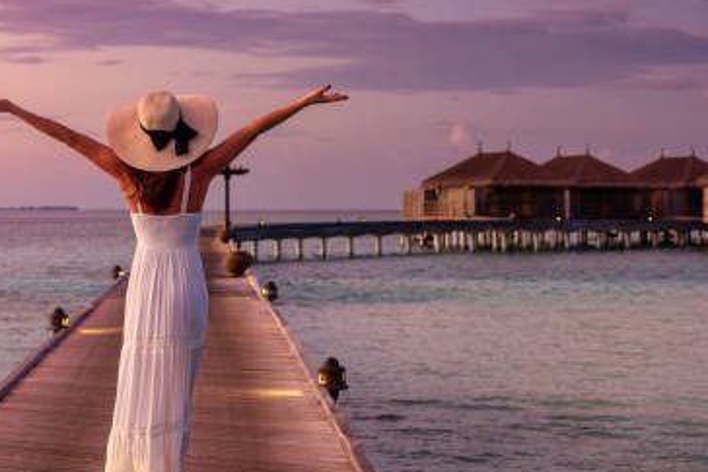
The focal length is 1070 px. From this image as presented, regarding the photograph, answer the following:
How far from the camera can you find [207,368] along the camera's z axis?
1274 centimetres

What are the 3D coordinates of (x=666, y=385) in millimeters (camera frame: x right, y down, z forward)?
(5339, 2563, 18176)

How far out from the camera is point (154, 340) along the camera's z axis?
5.43 meters

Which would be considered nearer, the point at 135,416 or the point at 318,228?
the point at 135,416

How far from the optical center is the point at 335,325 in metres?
27.9

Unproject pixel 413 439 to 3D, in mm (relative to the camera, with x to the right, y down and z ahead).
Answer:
(766, 2632, 13840)

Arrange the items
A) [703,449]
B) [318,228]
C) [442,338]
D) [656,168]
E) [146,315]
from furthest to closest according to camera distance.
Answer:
1. [656,168]
2. [318,228]
3. [442,338]
4. [703,449]
5. [146,315]

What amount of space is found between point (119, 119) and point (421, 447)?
28.8 ft

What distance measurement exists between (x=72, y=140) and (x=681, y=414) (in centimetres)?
1210

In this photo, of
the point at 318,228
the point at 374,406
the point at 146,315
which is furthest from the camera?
the point at 318,228

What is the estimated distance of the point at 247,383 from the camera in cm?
1161

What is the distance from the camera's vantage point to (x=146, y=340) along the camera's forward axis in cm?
543

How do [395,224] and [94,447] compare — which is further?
[395,224]

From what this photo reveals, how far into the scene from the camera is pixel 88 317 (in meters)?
19.2

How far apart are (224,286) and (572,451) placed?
13799 mm

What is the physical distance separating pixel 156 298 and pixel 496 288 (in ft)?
117

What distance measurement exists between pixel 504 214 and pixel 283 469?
61.2 metres

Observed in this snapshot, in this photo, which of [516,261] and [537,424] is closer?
[537,424]

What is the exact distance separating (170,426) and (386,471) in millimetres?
7045

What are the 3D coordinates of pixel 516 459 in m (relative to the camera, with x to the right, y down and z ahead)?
(1.92, 2.65, 12.65)

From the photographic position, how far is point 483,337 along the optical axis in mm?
25235

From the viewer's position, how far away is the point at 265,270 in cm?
5165

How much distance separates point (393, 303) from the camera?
33960mm
